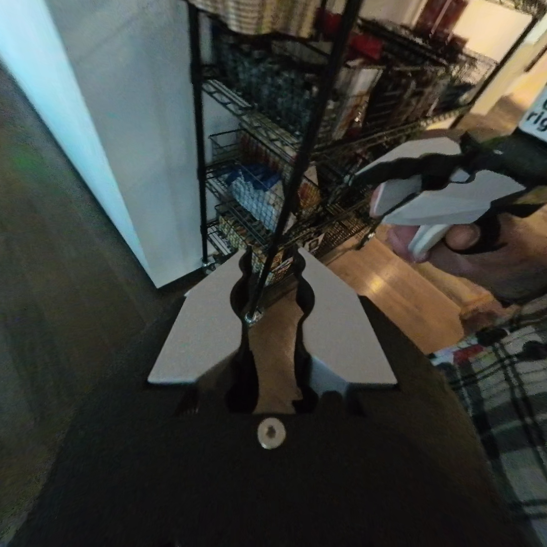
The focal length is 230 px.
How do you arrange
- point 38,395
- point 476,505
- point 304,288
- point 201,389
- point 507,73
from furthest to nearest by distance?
1. point 507,73
2. point 38,395
3. point 304,288
4. point 201,389
5. point 476,505

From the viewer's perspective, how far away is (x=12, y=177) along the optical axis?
1529 millimetres

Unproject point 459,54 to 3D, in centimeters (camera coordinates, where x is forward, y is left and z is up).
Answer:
(92.2, -74.7, 88.0)

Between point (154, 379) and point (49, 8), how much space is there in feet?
2.390

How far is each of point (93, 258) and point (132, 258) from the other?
0.202 meters

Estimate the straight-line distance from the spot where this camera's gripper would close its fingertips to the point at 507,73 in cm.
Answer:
736.6

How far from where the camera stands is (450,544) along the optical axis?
3.6cm

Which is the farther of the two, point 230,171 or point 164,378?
point 230,171

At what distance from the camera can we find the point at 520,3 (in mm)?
724

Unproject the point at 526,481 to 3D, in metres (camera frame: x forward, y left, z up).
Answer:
(0.199, -0.220, -0.180)

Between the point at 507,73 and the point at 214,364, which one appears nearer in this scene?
the point at 214,364

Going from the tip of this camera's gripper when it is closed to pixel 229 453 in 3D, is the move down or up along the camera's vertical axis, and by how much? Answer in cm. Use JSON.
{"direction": "down", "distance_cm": 5.2}

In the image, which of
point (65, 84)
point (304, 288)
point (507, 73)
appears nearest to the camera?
point (304, 288)

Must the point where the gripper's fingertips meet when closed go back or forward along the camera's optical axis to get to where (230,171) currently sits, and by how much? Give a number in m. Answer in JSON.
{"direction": "forward", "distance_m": 0.628}

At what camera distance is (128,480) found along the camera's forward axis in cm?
4.3

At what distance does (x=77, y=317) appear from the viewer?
44.95 inches

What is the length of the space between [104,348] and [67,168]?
1.453 meters

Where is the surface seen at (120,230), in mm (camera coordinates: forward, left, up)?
(1298, 863, 244)

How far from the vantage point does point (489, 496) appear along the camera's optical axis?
0.144ft

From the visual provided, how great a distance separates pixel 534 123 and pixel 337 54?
30.5 centimetres

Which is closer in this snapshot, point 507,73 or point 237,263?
point 237,263

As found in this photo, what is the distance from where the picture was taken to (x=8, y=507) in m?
0.768

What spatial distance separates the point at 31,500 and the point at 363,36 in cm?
167.1

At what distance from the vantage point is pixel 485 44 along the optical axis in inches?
44.91

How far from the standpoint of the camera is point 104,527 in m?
0.038

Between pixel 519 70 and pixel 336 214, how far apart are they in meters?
6.930

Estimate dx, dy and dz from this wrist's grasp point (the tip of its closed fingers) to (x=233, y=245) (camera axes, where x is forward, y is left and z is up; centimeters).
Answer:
(86.6, 17.6, 11.0)
